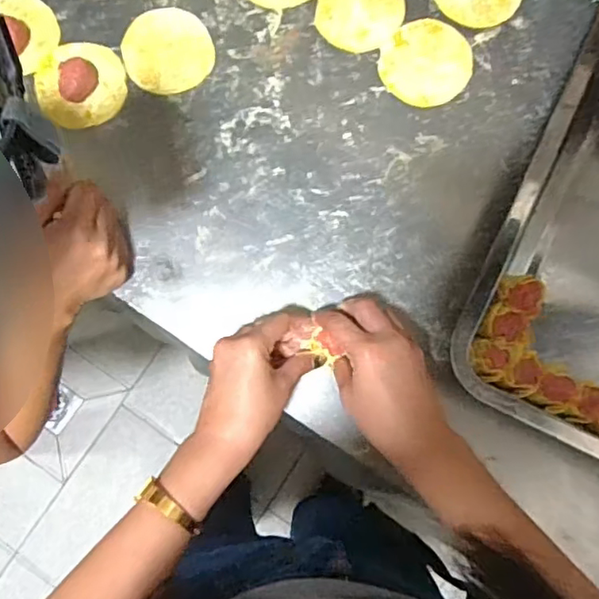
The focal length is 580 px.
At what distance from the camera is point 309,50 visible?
0.553 metres

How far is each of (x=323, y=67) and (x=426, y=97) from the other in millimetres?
99

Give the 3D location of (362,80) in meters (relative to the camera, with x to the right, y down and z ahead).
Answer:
(0.054, -0.203, 0.553)

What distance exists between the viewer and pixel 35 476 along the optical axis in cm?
121.0

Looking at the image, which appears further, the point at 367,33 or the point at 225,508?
the point at 225,508

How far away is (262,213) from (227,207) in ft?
0.105

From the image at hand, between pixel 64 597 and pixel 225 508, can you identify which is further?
pixel 225 508

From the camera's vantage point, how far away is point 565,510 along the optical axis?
51.5cm

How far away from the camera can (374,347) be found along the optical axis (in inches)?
16.50

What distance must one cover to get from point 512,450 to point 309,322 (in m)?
0.212

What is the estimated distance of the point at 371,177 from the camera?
1.766 feet

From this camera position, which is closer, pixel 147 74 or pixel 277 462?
pixel 147 74

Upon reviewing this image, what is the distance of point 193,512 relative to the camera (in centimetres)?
37.9

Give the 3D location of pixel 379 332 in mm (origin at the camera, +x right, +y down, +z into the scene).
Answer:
(55, 24, 427)

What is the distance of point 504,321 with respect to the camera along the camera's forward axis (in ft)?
1.612

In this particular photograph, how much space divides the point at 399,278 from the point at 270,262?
0.115m

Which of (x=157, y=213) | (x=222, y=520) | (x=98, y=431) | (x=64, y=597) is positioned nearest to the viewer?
(x=64, y=597)

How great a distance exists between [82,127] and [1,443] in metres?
0.313

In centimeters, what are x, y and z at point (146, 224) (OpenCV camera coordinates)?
(-13.9, -6.7, 51.0)

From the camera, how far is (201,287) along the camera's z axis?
1.667 ft

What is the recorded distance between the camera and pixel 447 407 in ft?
1.695

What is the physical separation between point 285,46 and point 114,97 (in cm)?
16.6

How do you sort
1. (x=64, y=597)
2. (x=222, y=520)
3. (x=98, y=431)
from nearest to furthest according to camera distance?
1. (x=64, y=597)
2. (x=222, y=520)
3. (x=98, y=431)
